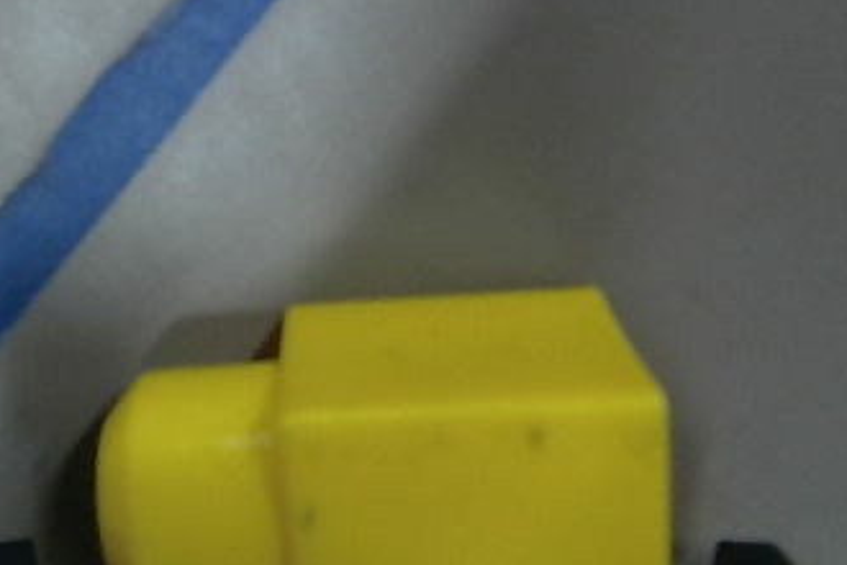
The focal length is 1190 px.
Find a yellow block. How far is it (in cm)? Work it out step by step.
Position in the image: (435, 484)
Edge pixels: (103, 521), (668, 521)
Span in pixels = 668 - 103 = 565 px
True span: about 5.7 cm
Depth = focal length * true span / span in pixels = 1190 * 5.7 / 565 = 12.0 cm
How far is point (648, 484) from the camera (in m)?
0.113
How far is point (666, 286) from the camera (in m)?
0.142
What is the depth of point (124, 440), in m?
0.125
